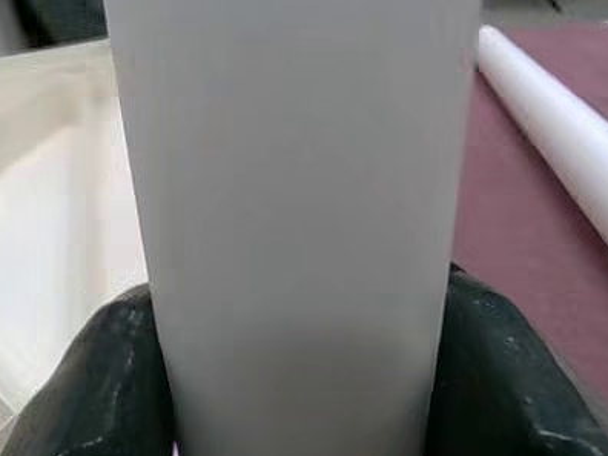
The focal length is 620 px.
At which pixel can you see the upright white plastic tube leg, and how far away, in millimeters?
[294,177], 59 millimeters

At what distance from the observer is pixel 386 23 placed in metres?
0.06

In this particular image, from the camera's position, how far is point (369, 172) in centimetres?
6.0

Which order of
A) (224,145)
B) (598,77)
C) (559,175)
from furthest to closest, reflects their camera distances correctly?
(598,77) > (559,175) > (224,145)

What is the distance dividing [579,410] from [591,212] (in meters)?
0.27

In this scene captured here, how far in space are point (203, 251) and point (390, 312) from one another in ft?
0.07

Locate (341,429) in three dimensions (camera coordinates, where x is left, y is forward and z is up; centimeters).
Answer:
(-0.4, 7.0, -2.3)

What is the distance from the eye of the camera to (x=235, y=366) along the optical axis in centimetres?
6.7

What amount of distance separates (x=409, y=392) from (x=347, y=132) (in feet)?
0.10

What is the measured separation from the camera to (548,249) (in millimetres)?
301

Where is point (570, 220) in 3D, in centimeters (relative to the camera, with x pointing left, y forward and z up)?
(-12.9, 32.1, 0.3)

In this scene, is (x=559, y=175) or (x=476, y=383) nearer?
(x=476, y=383)

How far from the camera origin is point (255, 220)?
0.198 ft

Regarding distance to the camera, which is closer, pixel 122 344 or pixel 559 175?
pixel 122 344

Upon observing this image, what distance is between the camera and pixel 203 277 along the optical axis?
0.209 ft

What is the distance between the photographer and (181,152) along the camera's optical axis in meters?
0.06

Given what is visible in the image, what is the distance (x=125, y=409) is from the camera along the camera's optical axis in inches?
2.42
